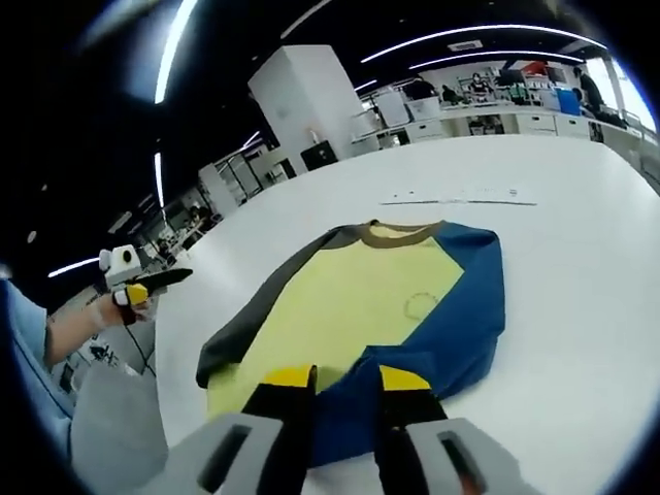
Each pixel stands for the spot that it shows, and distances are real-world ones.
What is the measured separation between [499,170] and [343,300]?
1.375ft

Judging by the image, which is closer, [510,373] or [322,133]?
[510,373]

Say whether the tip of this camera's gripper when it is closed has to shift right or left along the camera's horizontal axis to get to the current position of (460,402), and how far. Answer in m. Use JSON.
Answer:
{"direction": "right", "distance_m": 0.070}

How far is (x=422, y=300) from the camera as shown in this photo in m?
0.193

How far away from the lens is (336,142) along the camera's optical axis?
2.452 m

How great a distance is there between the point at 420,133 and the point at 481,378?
2.303m

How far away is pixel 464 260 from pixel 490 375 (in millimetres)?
126

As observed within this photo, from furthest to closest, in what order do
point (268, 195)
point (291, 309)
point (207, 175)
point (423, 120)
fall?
point (207, 175), point (423, 120), point (268, 195), point (291, 309)

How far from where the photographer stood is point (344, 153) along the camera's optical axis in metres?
2.552

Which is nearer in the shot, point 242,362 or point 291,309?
point 242,362

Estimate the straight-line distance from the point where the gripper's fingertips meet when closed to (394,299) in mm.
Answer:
94

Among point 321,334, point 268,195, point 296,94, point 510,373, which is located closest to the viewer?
point 510,373

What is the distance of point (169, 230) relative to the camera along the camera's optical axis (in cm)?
421.0

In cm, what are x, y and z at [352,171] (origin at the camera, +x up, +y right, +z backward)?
(36.9, 4.1, -80.3)

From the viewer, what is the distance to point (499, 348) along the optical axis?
0.126m

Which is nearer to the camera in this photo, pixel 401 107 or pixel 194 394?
pixel 194 394

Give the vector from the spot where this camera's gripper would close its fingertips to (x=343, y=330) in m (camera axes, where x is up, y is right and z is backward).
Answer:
(-0.007, -0.009, -0.073)

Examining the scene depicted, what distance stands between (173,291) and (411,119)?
2.510 m

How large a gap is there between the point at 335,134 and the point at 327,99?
1.806 ft

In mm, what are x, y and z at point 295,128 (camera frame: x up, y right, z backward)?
(1904, -642, -2546)

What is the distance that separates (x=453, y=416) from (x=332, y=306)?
165 mm

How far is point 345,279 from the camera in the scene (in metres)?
0.269

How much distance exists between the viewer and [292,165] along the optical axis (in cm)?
307.3

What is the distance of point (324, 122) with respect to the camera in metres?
2.282

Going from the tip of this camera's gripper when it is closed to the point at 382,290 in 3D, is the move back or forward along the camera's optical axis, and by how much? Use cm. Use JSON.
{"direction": "forward", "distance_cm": 10.0}

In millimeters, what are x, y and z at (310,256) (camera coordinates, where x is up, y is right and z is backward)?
(14, -47, -335)

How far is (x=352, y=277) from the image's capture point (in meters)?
0.267
